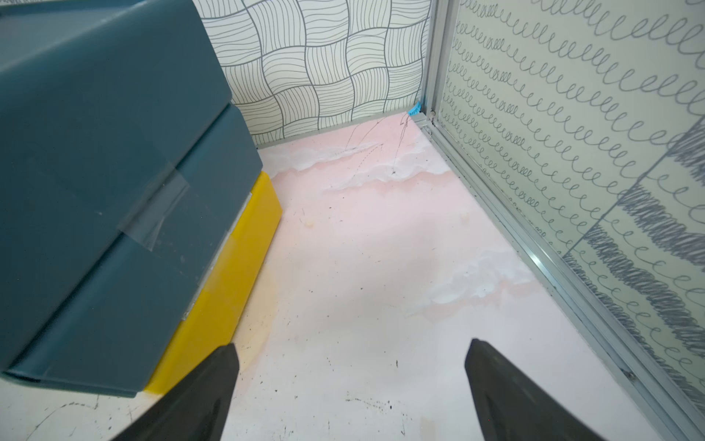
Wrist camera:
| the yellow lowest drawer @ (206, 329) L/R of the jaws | left |
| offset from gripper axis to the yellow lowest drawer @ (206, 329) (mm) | left: 127; down: 92 |
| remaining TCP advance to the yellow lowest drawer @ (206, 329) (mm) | 88 |
